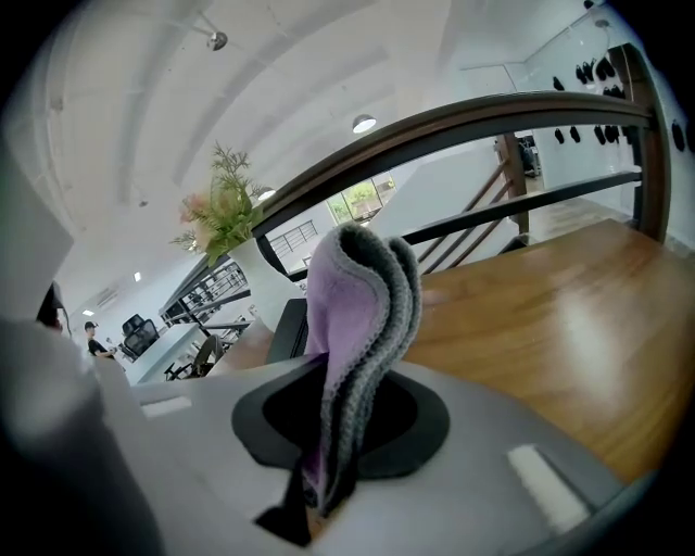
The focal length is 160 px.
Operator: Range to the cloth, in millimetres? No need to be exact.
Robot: 77 mm
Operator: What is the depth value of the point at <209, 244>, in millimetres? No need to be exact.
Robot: 198 mm
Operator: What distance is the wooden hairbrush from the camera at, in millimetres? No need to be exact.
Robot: I can't spot any wooden hairbrush.
